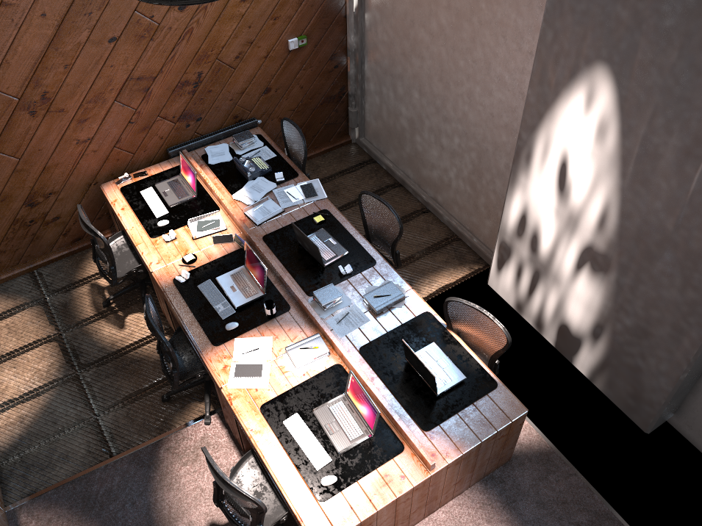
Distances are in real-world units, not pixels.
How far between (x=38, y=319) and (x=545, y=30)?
5065mm

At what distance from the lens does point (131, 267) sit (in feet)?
19.5

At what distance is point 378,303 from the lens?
520cm

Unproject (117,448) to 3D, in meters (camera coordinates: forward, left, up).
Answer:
(5.24, 1.87, -1.49)

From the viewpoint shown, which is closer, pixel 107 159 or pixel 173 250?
pixel 173 250

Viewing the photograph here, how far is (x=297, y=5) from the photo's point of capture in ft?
21.1

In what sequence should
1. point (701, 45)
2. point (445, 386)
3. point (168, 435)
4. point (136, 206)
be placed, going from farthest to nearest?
1. point (136, 206)
2. point (168, 435)
3. point (445, 386)
4. point (701, 45)

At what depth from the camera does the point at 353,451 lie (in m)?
4.39

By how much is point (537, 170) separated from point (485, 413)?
186 cm

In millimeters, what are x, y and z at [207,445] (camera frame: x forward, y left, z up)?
(5234, 1149, -1464)

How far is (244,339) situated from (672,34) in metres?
3.50

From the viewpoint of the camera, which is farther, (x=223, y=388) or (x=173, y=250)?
(x=173, y=250)

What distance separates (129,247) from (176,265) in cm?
82

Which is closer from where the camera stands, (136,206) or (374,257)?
(374,257)

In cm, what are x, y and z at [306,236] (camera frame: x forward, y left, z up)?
(540, 36, 22)

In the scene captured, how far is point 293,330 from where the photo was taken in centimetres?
509

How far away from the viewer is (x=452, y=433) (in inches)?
176

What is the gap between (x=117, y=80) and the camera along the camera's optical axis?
5898mm

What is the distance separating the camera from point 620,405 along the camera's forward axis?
5246 millimetres

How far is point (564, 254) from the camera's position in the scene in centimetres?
507

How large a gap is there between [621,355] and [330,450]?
2.35 m

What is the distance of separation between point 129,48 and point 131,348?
268 centimetres

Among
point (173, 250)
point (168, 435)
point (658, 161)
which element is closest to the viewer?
point (658, 161)
